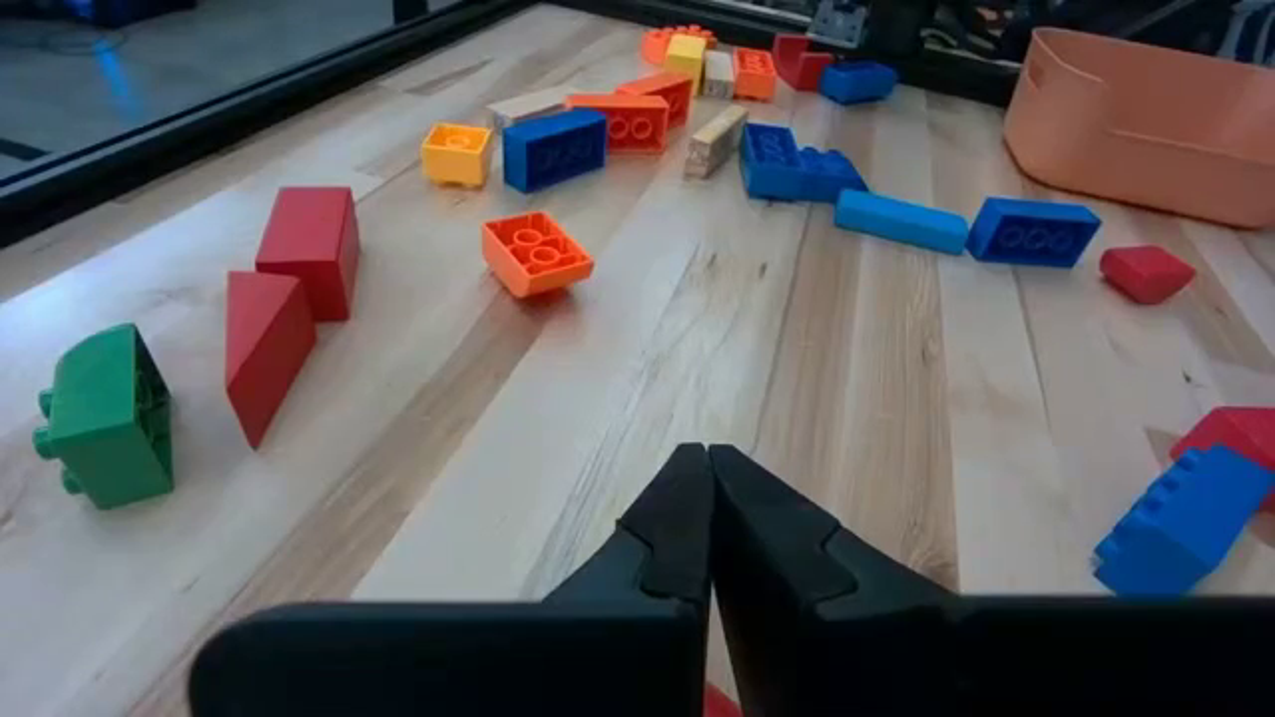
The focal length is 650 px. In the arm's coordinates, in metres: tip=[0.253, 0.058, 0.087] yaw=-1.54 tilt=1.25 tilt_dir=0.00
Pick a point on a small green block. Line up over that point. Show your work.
Small green block: pixel (104, 405)
Where the gripper would land: (642, 714)
Offset right in the image ≈ -0.156 m
Offset up in the image ≈ 0.058 m
Image right, in the arm's axes = (cos(yaw), sin(yaw)) = (cos(-1.54), sin(-1.54)) = (0.031, -1.000)
Image up, in the arm's axes = (-sin(yaw), cos(yaw)) = (1.000, 0.031)
Move = offset right · image right + offset up · image up = -0.156 · (0.031, -1.000) + 0.058 · (1.000, 0.031) = (0.053, 0.158) m
New position = tip + move = (0.253, 0.058) + (0.053, 0.158) = (0.306, 0.216) m
Distance to move = √(0.053² + 0.158²) = 0.167 m
Lined up before moving (within 0.02 m)? 0.167 ≥ 0.02, so no
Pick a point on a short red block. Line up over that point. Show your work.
Short red block: pixel (1144, 269)
Where the gripper would land: (642, 714)
Offset right in the image ≈ 0.267 m
Offset up in the image ≈ 0.229 m
Image right, in the arm's axes = (cos(yaw), sin(yaw)) = (cos(-1.54), sin(-1.54)) = (0.031, -1.000)
Image up, in the arm's axes = (-sin(yaw), cos(yaw)) = (1.000, 0.031)
Move = offset right · image right + offset up · image up = 0.267 · (0.031, -1.000) + 0.229 · (1.000, 0.031) = (0.237, -0.260) m
New position = tip + move = (0.253, 0.058) + (0.237, -0.260) = (0.490, -0.202) m
Distance to move = √(0.237² + (-0.260)²) = 0.352 m
Lined up before moving (within 0.02 m)? 0.352 ≥ 0.02, so no
